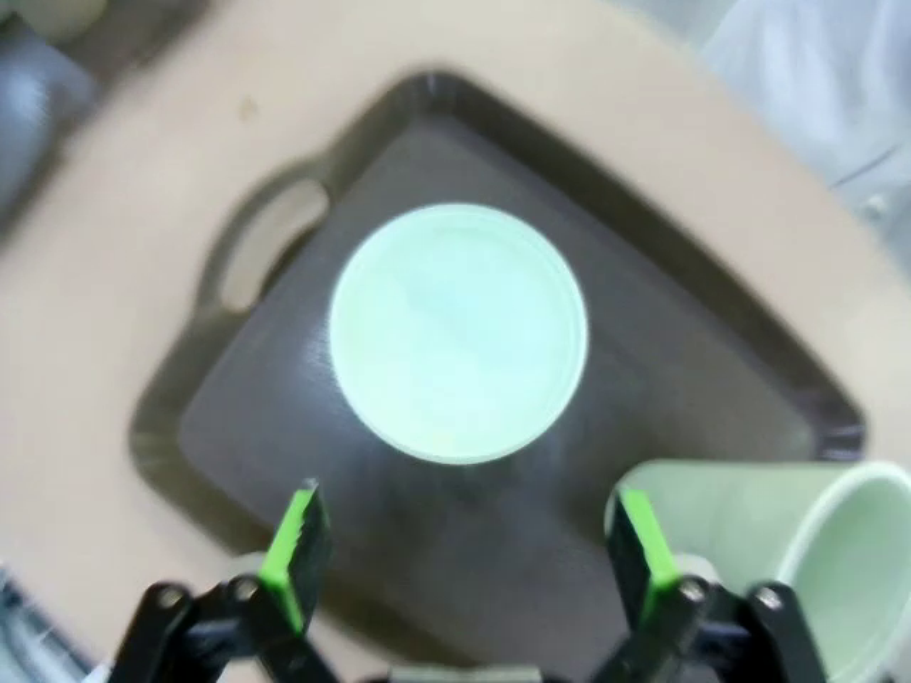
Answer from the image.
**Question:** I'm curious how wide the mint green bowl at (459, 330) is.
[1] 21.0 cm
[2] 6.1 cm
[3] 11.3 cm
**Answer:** 3

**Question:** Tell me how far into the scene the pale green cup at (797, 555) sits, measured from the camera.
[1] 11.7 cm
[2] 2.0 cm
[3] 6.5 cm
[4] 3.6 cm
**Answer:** 1

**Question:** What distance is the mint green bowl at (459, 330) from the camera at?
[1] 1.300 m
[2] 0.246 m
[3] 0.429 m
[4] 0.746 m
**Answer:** 2

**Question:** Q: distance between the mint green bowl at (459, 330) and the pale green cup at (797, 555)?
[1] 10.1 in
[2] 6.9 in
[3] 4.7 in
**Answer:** 2

